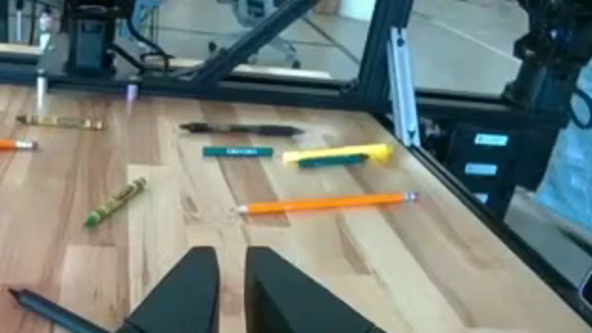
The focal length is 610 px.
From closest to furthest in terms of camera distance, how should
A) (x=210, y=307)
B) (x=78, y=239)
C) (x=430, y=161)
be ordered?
(x=210, y=307), (x=78, y=239), (x=430, y=161)

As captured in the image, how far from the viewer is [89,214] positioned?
45.2 centimetres

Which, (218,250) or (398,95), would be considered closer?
(218,250)

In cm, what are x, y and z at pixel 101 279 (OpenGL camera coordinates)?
(-12.9, -7.5, -38.9)

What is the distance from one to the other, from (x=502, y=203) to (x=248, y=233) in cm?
55.5

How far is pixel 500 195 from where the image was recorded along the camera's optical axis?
928 millimetres

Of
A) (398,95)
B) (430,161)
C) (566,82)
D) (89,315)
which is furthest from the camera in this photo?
(566,82)

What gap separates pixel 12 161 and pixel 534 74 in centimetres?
70.6

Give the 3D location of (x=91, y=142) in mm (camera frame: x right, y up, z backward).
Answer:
(-201, 23, -580)

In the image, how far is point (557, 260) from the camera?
58.6 cm

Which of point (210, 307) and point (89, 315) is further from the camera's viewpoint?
point (89, 315)

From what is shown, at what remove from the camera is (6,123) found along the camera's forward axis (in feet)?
1.916

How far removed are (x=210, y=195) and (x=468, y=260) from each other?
21.3 centimetres

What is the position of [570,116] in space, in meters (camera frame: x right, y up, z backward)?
(0.364, 0.068, -0.912)

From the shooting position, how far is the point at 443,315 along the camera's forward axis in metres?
0.437

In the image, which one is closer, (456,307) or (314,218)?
(456,307)

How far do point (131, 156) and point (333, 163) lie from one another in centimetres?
20.9

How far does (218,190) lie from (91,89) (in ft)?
0.890

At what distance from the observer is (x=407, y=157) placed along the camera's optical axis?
705mm

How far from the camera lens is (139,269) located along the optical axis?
1.337ft

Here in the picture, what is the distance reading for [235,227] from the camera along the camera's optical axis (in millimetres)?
488

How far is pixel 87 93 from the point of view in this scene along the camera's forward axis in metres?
0.707

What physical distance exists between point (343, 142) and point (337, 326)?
64.1 centimetres
